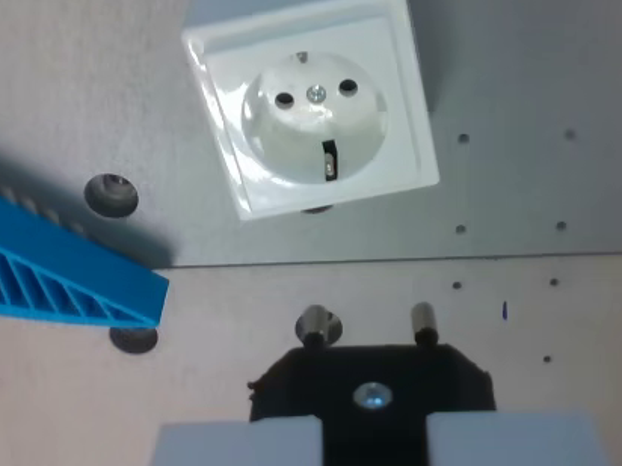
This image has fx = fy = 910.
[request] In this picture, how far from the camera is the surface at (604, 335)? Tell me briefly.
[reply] 34.1 centimetres.
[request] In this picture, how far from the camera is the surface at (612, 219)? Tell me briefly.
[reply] 31.2 centimetres.
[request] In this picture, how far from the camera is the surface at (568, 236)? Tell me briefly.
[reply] 31.6 centimetres.
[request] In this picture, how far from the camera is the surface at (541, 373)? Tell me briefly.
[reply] 35.1 centimetres.
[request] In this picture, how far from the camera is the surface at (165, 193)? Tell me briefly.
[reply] 31.2 centimetres.
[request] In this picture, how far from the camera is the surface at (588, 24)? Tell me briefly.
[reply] 27.4 centimetres.
